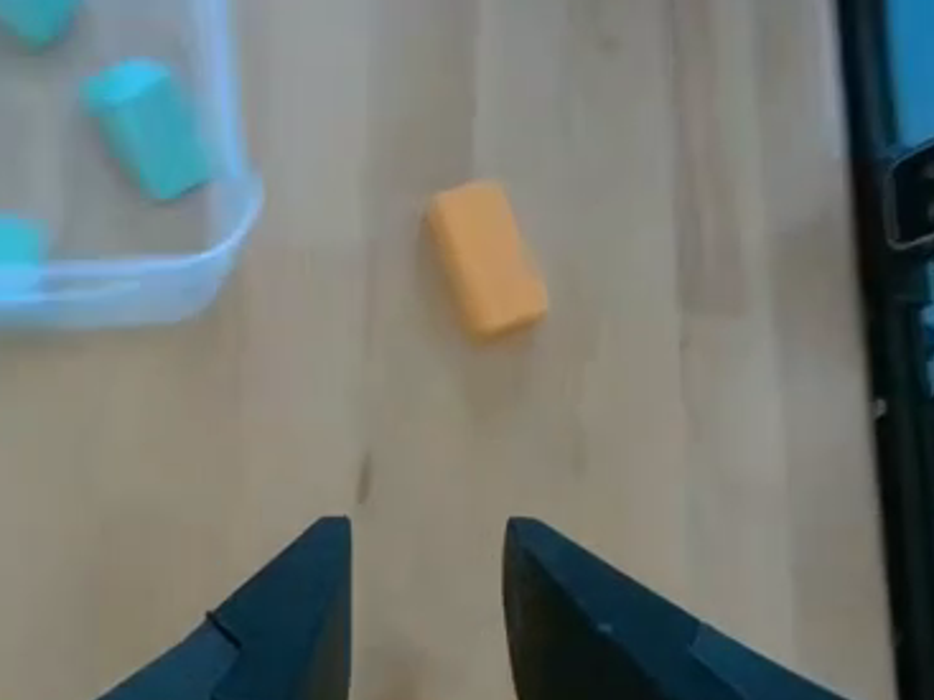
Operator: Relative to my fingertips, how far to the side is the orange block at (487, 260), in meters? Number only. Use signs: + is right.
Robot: +0.045
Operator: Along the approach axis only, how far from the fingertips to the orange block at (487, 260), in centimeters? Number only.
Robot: 24.6
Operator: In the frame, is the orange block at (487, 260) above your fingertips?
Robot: yes
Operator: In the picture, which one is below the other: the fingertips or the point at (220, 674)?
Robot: the point at (220, 674)
